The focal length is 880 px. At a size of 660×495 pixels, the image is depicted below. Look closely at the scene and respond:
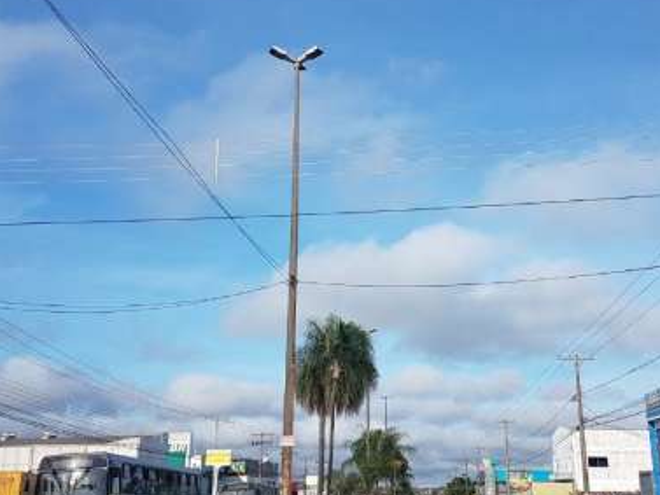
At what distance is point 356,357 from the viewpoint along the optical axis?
50308mm

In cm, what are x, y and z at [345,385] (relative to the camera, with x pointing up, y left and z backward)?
(-783, -92, -4997)

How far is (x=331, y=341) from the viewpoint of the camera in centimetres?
4988

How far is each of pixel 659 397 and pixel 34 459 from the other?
55.4 m

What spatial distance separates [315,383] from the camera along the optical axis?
49761mm

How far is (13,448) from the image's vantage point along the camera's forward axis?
81.4 metres

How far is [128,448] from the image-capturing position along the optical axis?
7868cm

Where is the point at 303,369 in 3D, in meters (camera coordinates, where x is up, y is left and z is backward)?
(-6.92, 1.45, -49.95)

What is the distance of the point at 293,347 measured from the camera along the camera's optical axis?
75.0 ft

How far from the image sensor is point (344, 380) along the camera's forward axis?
4997 cm

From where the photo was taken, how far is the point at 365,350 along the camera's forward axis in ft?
166

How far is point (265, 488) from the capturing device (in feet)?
218

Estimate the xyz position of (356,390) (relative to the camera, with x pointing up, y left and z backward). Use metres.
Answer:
(-8.21, -1.53, -50.40)
